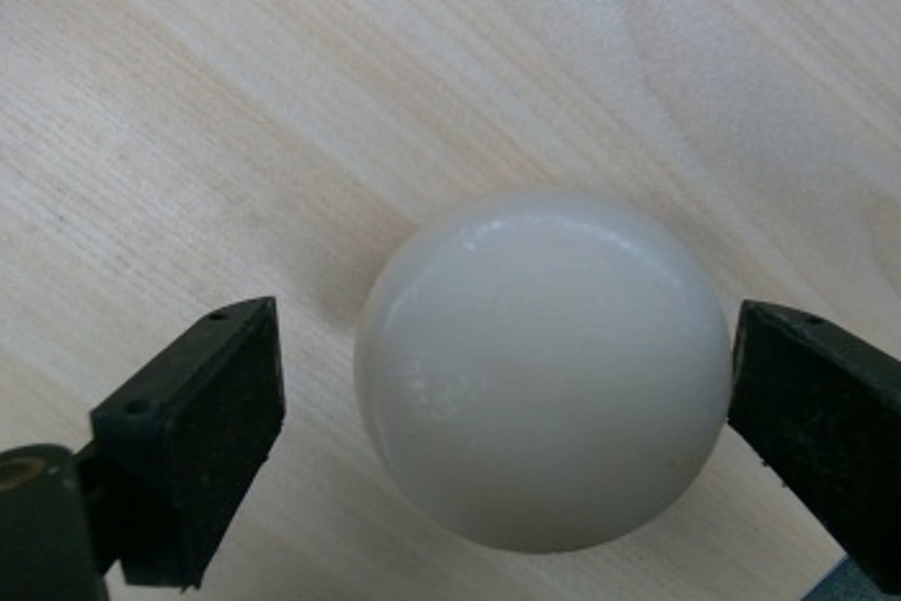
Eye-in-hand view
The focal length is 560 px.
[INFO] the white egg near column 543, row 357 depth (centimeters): 9.7
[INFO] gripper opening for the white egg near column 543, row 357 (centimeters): 6.2
